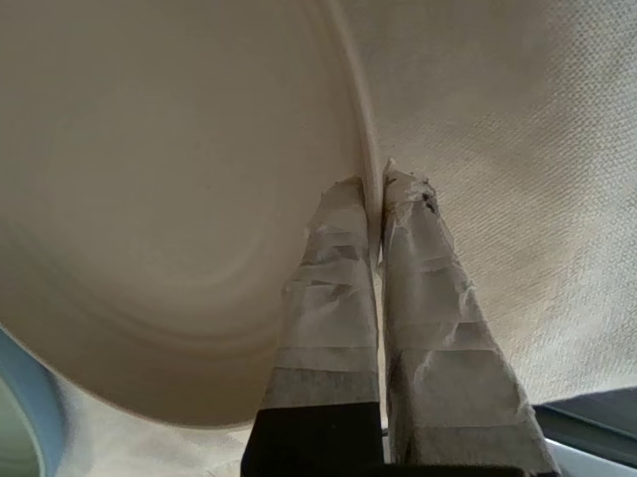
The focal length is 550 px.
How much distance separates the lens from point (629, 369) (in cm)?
19.2

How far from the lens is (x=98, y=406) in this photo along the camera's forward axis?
0.884 ft

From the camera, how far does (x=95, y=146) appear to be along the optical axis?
0.203 metres

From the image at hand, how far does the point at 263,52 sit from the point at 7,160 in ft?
0.381

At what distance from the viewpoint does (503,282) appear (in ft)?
0.605

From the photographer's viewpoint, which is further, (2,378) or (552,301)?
(2,378)

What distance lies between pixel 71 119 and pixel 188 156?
4.8 centimetres

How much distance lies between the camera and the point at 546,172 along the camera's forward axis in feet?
0.547

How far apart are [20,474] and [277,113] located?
305mm

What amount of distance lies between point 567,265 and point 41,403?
9.83 inches

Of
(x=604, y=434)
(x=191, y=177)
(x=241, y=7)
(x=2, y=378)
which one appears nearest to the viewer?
(x=241, y=7)

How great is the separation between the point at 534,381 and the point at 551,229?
0.206 ft

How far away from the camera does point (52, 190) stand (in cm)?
21.3

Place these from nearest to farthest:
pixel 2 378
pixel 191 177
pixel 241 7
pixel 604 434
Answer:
pixel 241 7
pixel 191 177
pixel 2 378
pixel 604 434

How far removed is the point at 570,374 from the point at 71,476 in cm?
26.1

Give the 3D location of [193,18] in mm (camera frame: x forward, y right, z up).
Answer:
(167, -38, 68)

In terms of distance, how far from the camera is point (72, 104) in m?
0.198

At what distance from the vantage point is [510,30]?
0.148 m

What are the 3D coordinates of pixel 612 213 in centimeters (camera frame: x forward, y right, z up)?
(16.8, 9.2, 0.8)

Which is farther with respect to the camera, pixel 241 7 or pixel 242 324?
pixel 242 324

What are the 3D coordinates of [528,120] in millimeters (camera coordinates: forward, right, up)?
(161, 64, 36)

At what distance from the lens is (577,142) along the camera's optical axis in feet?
0.525

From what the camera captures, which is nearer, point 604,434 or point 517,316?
point 517,316
